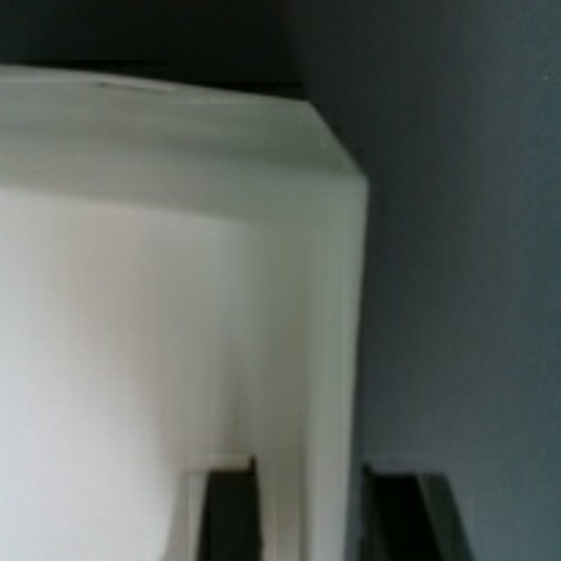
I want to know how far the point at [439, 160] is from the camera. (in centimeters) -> 17 centimeters.
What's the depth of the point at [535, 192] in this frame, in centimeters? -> 18 centimeters.
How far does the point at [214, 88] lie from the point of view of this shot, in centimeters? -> 17 centimeters.
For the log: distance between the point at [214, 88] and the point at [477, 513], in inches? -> 6 inches.
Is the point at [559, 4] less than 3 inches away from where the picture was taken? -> No.
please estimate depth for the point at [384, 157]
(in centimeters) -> 17 centimeters.
